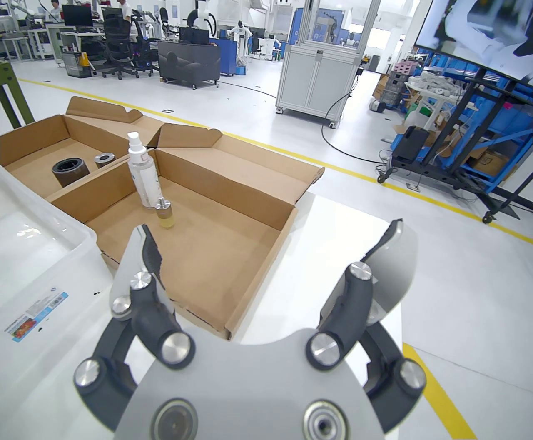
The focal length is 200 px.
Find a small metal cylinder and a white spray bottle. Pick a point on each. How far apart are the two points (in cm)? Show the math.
Small metal cylinder: pixel (104, 159), depth ≈ 39.1 cm
White spray bottle: pixel (142, 175), depth ≈ 33.1 cm
Gap in the image plane ≈ 12.5 cm
Depth gap = 39.1 − 33.1 = 6.0 cm
Distance = √(gap in the image plane² + depth gap²) = √(12.5² + 6.0²) = 13.9 cm
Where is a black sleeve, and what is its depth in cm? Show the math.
Position in the image: (70, 171)
Edge pixels: (55, 177), (84, 162)
Size in pixels = √((84 − 55)² + (177 − 162)²) = 33 px
Real size ≈ 5.2 cm
Distance = focal length × real size ÷ size in pixels = 200 × 5.2 ÷ 33 = 31.5 cm
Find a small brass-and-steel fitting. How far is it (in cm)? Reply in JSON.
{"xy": [165, 214], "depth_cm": 33.7}
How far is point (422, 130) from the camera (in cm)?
181.0
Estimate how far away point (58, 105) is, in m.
2.180
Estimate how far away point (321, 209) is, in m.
0.450
